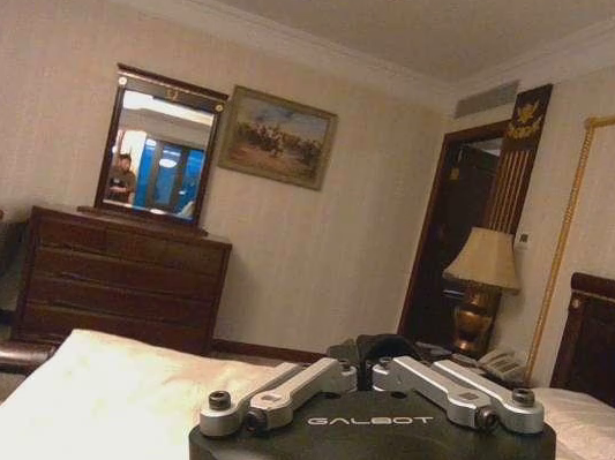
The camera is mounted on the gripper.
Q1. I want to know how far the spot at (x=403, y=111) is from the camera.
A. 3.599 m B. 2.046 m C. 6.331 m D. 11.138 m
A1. A

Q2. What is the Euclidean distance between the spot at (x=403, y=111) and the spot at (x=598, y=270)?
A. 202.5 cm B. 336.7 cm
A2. A

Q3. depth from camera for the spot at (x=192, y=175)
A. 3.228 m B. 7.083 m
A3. A

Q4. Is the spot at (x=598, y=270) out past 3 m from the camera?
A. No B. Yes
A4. A

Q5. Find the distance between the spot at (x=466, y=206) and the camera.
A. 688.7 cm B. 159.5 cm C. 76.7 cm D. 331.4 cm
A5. D

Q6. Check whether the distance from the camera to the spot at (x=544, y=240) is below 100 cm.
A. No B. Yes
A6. A

